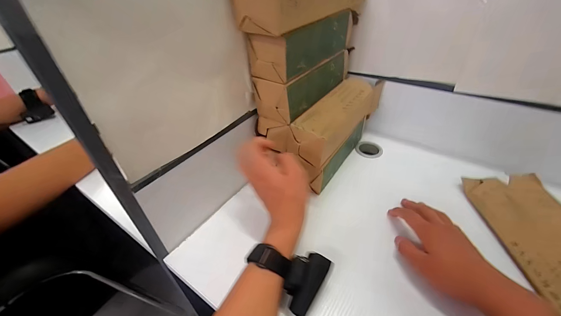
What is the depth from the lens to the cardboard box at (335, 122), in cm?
46.8
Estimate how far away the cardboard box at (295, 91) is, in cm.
45.0
